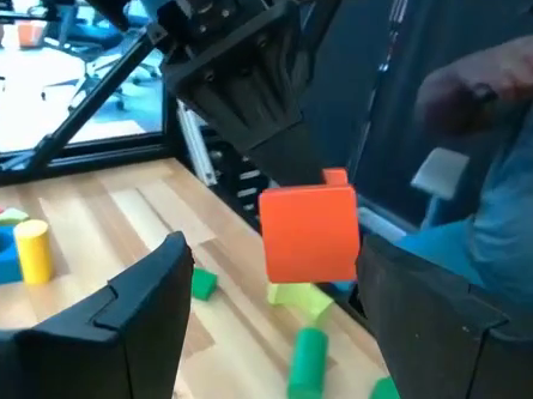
Input: Would at least one of these be false in the camera view: 'the small green block at (203, 279) is right of the gripper', 'the gripper is left of the small green block at (203, 279)'?
A) no
B) yes
Output: B
Input: Suppose the small green block at (203, 279) is dragged straight away from the green cylinder at (309, 358). Which way does it move in the camera's view, right or left?
A) left
B) right
Output: A
Input: Trimming the picture strip by strip from its bottom, does the small green block at (203, 279) survive longer than the green cylinder at (309, 358)?
A) yes
B) no
Output: A
